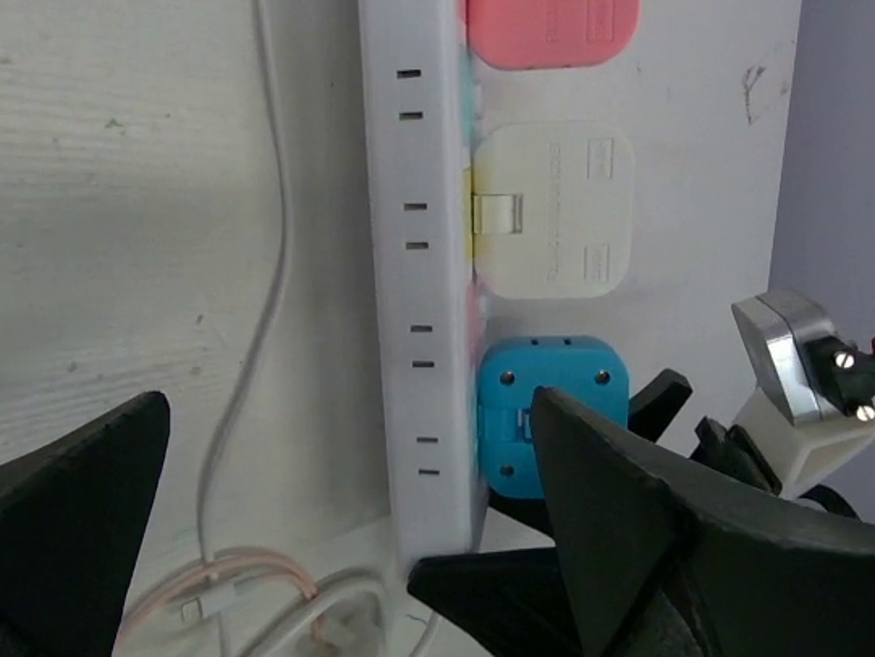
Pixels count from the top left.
### If the robot collected items in top-down order as shown in the photo, which of the cream plug at (553, 209) or the blue plug at (563, 366) would be collected later?
The blue plug.

### With a dark bar growing down from the image's top, would the cream plug at (553, 209) stay uncovered longer than the blue plug at (563, 366)?
No.

